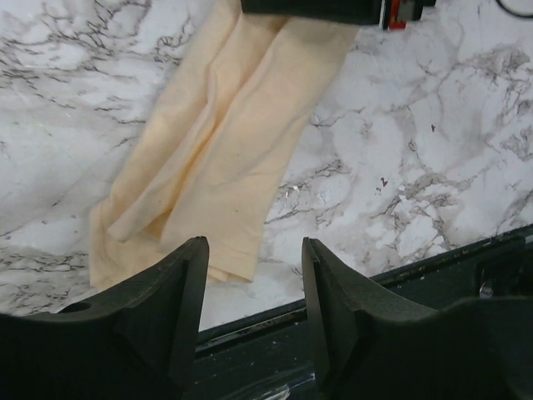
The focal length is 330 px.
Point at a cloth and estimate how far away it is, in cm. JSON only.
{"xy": [202, 172], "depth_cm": 20.6}
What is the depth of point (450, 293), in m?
0.390
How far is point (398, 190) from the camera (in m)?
0.315
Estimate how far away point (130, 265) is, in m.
0.210
